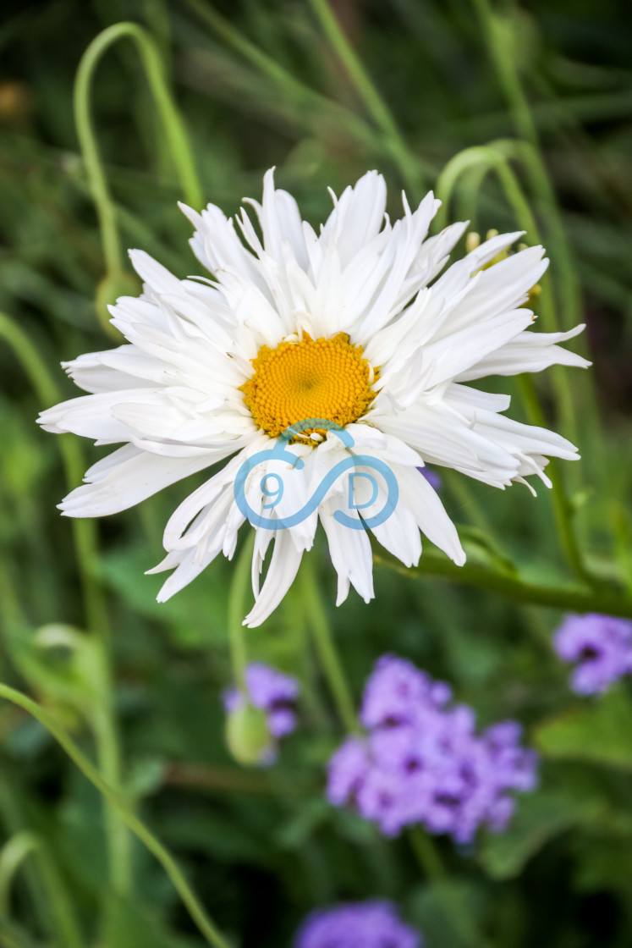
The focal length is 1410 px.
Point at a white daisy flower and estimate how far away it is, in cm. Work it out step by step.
Location: (313, 364)
Edge pixels: (47, 428), (582, 326)
Span in the image = √((582 − 47)² + (428 − 326)²) = 545 px
Real span ≈ 8.7 cm
Depth = focal length × real span ÷ span in the image = 1410 × 8.7 ÷ 545 = 22.5 cm
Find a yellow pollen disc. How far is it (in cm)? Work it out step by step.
Location: (309, 384)
Edge pixels: (244, 396), (377, 372)
Span in the image = √((377 − 244)² + (396 − 372)²) = 135 px
Real span ≈ 2.2 cm
Depth = focal length × real span ÷ span in the image = 1410 × 2.2 ÷ 135 = 23.0 cm
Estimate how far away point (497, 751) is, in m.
0.340
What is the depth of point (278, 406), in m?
0.229
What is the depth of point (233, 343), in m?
0.231
